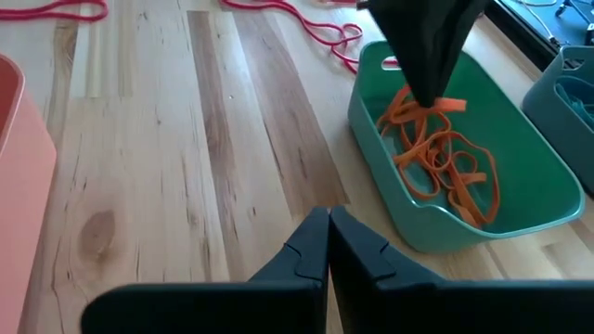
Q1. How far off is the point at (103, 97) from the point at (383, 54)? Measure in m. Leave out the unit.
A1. 0.208

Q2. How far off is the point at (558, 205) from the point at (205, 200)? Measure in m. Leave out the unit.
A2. 0.216

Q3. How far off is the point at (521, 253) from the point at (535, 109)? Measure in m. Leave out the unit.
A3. 0.161

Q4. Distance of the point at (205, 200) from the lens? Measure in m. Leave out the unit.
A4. 0.188

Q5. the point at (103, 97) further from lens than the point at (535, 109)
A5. no

